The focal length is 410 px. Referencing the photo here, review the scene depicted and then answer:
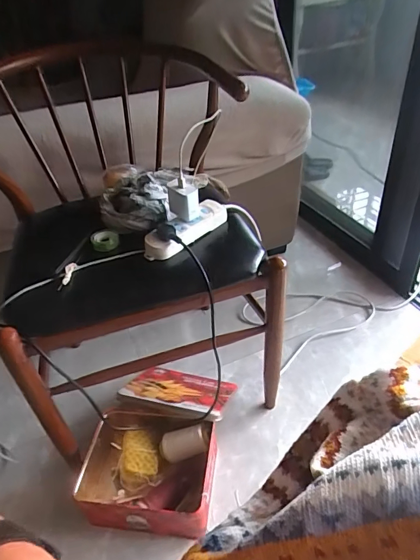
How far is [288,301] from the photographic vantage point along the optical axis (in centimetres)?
122.5

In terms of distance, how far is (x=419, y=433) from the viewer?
0.773 feet

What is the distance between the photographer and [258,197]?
1204 mm

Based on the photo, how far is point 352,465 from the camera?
22.9 centimetres

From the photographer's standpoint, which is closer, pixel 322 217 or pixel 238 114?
pixel 238 114

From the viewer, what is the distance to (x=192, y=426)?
85.0 cm

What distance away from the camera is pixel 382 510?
218mm

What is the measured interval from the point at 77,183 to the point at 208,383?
0.543 metres

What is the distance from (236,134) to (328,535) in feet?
3.110

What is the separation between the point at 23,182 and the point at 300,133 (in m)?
0.700

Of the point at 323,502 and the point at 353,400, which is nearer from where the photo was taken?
the point at 323,502

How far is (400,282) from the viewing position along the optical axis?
1195mm

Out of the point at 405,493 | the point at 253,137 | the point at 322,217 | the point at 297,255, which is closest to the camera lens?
the point at 405,493

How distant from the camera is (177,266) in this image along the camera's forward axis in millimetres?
727

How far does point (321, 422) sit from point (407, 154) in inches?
36.66

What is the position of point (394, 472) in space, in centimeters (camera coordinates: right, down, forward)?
(10.0, 10.4, 22.3)

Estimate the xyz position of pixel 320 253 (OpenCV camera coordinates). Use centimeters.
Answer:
(39.4, -9.4, 146.9)

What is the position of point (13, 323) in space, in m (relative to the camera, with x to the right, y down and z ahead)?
(-0.304, 0.067, 0.637)

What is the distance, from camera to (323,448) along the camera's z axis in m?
0.260

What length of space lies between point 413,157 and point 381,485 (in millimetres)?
973

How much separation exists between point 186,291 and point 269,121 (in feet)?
1.862

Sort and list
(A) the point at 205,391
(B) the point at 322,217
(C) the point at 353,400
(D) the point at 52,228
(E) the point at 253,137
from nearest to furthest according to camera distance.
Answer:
1. (C) the point at 353,400
2. (D) the point at 52,228
3. (A) the point at 205,391
4. (E) the point at 253,137
5. (B) the point at 322,217

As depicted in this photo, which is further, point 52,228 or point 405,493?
point 52,228
